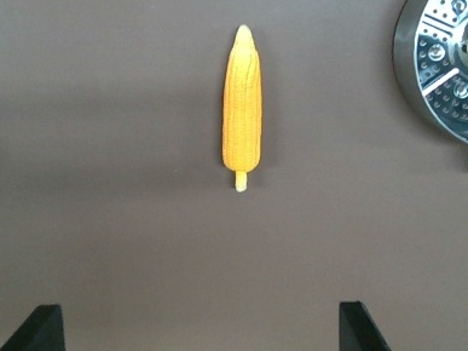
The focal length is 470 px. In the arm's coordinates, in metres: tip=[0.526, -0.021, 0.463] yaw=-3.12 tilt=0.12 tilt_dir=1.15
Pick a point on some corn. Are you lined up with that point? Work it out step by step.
Corn: at (242, 113)
Going straight down, the gripper lands at: (239, 112)
Gap right in the image ≈ 0.004 m
Gap up in the image ≈ -0.001 m
Image right, in the arm's axes = (cos(yaw), sin(yaw)) = (cos(-3.12), sin(-3.12)) = (-1.000, -0.022)
Image up, in the arm's axes = (-sin(yaw), cos(yaw)) = (0.022, -1.000)
Move = gap right × image right + gap up × image up = 0.004 × (-1.000, -0.022) + (-0.001) × (0.022, -1.000) = (-0.004, 0.001) m
Goal = tip + move = (0.526, -0.021) + (-0.004, 0.001) = (0.522, -0.020) m
Length of the move = √((-0.004)² + 0.001²) = 0.004 m
Lined up (within 0.02 m)? 0.004 < 0.02, so yes
